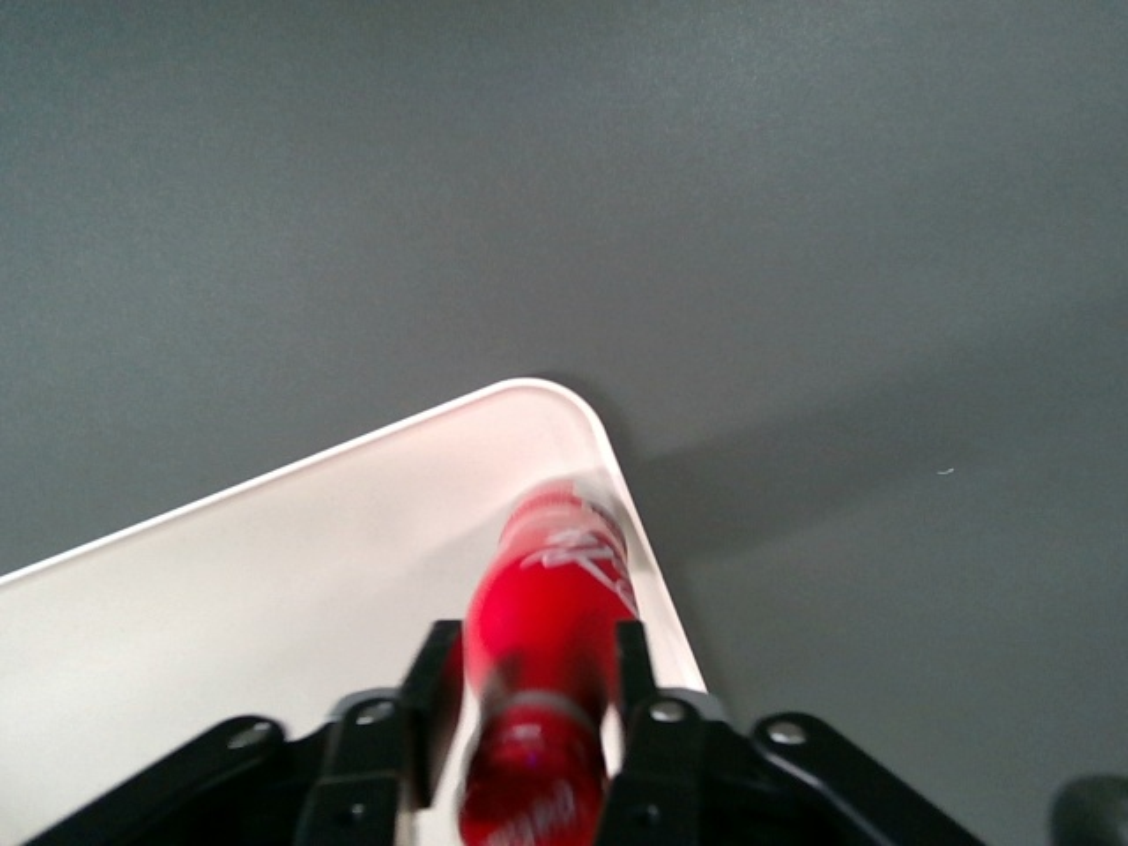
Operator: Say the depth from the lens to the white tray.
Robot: About 30.8 cm.
